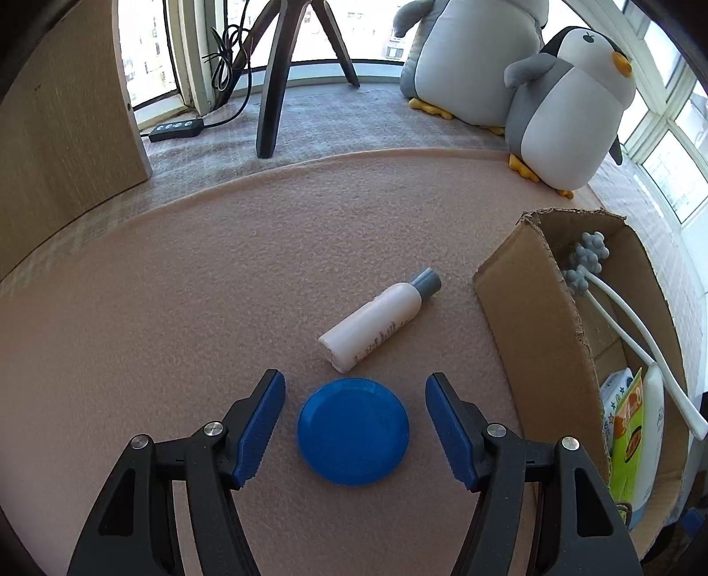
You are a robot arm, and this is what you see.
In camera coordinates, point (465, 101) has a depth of 23.3 cm.
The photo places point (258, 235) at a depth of 15.8 cm.
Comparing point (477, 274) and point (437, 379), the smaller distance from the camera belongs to point (437, 379).
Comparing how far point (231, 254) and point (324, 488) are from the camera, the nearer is point (324, 488).
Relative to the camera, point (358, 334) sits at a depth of 12.0 cm.
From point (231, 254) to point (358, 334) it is 9.2 cm.
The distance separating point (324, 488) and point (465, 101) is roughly 37.2 cm.
